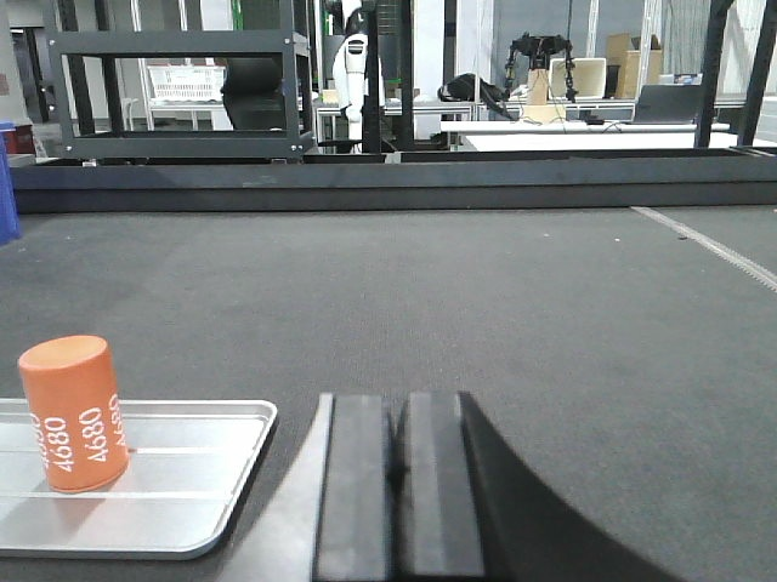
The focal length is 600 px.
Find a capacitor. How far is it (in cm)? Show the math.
Location: (73, 411)
Endpoints: (59, 339), (97, 489)
Size in the image = √((97 − 59)² + (489 − 339)²) = 155 px
Physical size ≈ 9.2 cm
Depth = focal length × physical size ÷ size in the image = 600 × 9.2 ÷ 155 = 35.6 cm
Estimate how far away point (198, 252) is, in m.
0.81
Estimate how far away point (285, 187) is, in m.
1.01
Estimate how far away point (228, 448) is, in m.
0.39
